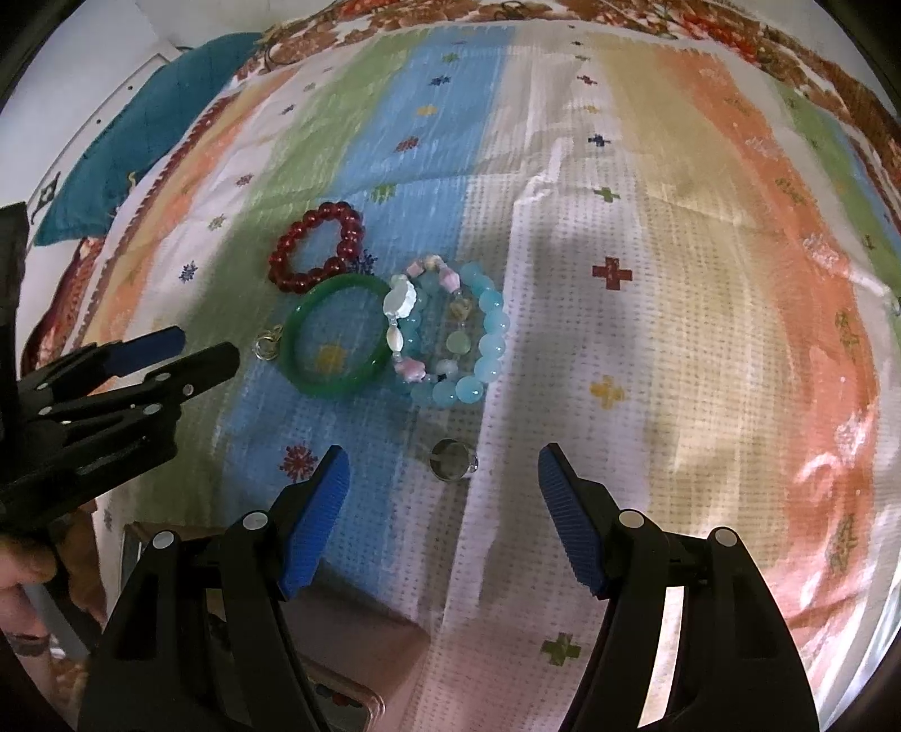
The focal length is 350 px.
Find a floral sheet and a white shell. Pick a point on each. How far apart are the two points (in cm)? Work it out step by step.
Floral sheet: pixel (683, 219), depth ≈ 15.3 cm
White shell: pixel (398, 303), depth ≈ 15.8 cm
Offset across the image ≈ 16.8 cm
Depth offset = 15.8 - 15.3 = 0.5 cm
Distance = sqrt(offset across the image^2 + depth offset^2) = sqrt(16.8^2 + 0.5^2) = 16.8 cm
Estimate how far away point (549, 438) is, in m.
0.137
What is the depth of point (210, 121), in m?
0.399
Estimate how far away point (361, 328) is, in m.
0.180
